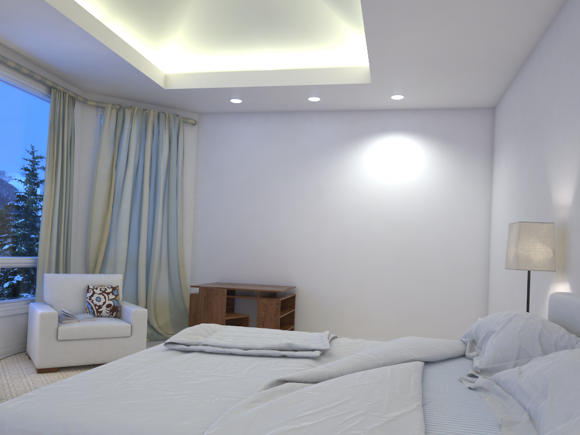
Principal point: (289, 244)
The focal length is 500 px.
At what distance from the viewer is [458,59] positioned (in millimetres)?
3877

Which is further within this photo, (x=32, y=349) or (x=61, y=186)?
(x=61, y=186)

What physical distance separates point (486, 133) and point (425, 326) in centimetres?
205

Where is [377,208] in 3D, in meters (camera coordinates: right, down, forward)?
(0.92, -0.38, 5.26)

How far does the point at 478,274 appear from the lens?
16.5 feet

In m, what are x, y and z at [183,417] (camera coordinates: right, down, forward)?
(-0.28, 0.45, 1.30)

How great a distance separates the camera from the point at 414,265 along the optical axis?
5.17 meters

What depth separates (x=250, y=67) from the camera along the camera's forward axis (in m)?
4.83

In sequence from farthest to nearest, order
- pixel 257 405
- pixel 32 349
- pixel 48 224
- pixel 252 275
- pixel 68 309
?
pixel 252 275
pixel 48 224
pixel 68 309
pixel 32 349
pixel 257 405

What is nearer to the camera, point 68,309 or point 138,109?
point 68,309

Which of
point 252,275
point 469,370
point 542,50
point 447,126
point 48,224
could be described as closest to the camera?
point 469,370

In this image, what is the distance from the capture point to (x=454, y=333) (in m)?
5.07

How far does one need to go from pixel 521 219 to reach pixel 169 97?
11.6 ft

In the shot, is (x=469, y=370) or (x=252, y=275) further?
(x=252, y=275)

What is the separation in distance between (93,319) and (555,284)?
128 inches

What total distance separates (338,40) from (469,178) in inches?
74.9

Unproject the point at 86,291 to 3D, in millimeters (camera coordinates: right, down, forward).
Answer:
(-1687, 395, 4166)

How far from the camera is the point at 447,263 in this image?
5.10 metres

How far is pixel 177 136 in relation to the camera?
5461 mm

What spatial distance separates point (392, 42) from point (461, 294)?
263 cm

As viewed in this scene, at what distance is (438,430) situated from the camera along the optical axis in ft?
4.30

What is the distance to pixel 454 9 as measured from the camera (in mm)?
3102

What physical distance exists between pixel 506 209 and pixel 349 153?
67.8 inches
